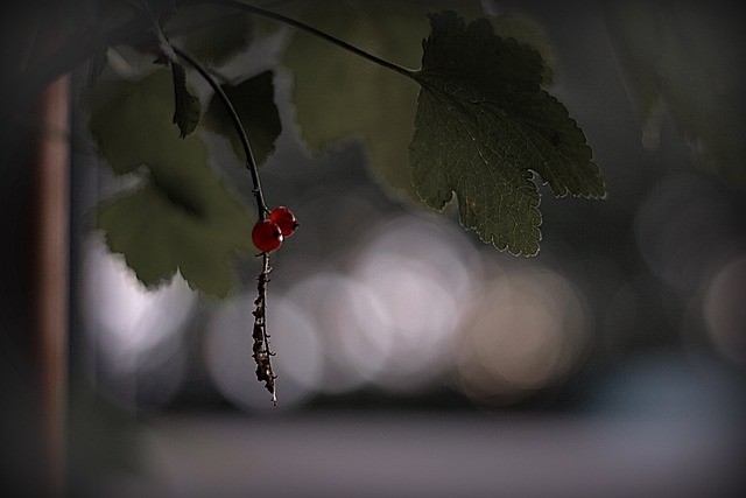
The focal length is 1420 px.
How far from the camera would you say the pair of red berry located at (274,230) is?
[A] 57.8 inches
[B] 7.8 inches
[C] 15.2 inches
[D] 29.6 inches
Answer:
[C] 15.2 inches
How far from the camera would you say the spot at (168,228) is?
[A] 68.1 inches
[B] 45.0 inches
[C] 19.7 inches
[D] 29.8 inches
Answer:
[C] 19.7 inches
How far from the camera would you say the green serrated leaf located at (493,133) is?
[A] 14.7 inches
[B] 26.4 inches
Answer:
[A] 14.7 inches
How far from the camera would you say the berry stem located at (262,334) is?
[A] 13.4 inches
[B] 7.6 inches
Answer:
[A] 13.4 inches
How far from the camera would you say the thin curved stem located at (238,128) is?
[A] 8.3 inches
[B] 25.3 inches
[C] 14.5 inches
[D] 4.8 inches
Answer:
[C] 14.5 inches
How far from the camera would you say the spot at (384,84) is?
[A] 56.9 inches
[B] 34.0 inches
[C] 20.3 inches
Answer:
[C] 20.3 inches
